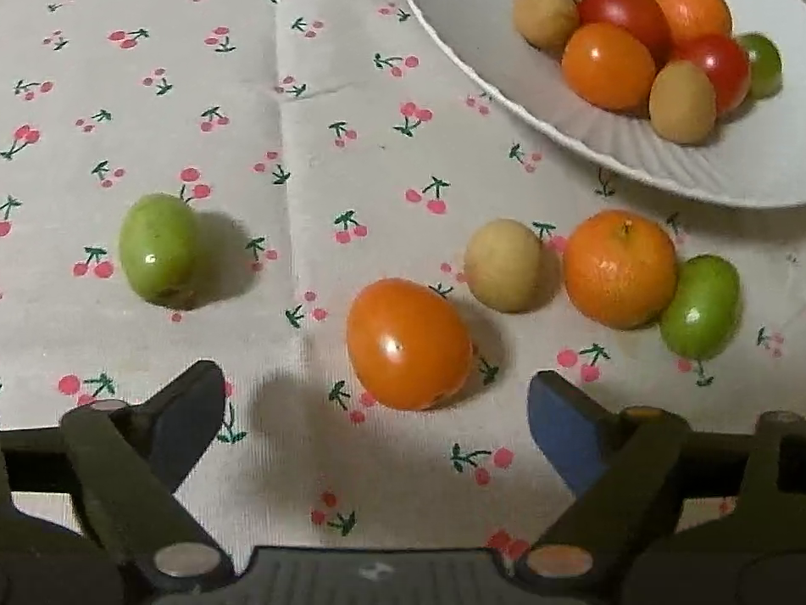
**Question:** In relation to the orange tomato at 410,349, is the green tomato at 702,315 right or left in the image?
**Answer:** right

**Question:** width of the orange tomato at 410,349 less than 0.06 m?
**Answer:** yep

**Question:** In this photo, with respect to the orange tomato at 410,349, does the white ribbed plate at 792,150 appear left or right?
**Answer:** right

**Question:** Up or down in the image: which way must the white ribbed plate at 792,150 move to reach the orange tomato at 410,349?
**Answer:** down

